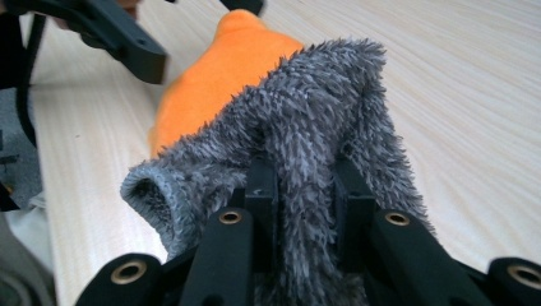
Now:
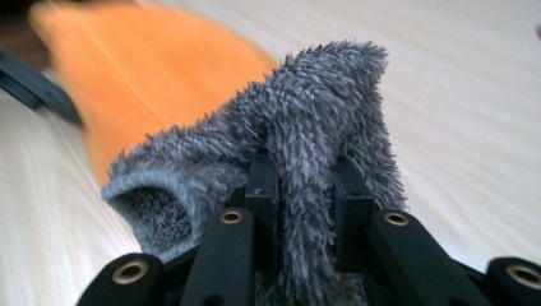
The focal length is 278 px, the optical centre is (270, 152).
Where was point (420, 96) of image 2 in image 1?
[481, 119]
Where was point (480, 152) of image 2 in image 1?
out of view
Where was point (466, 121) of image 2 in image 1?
[529, 151]
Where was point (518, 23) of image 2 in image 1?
out of view
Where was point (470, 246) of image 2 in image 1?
hidden
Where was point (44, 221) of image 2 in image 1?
[118, 193]
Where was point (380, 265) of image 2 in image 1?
on the gripper
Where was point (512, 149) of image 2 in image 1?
out of view
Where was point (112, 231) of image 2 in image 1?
hidden
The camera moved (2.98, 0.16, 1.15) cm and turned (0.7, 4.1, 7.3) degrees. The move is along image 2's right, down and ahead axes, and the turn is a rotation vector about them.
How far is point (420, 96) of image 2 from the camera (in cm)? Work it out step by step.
In image 1: (481, 119)
Lens distortion: small
Without the rotation = (481, 119) rotated by (-0.7, -4.1, -7.3) degrees = (446, 100)
Shift in x = 446 - 420 = 26 px
Pixels from centre = 446 - 270 = 176 px
Depth = (focal length * move right - pixels from centre * move ahead) / shift = (278 * 2.98 - 176 * 1.15) / 26 = (828.44 - 202.4) / 26 = 626.04 / 26 = 24.1 cm
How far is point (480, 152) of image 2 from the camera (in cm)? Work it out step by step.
In image 1: out of view, so can't triangulate
Depth by eye ≈ 19.9 cm
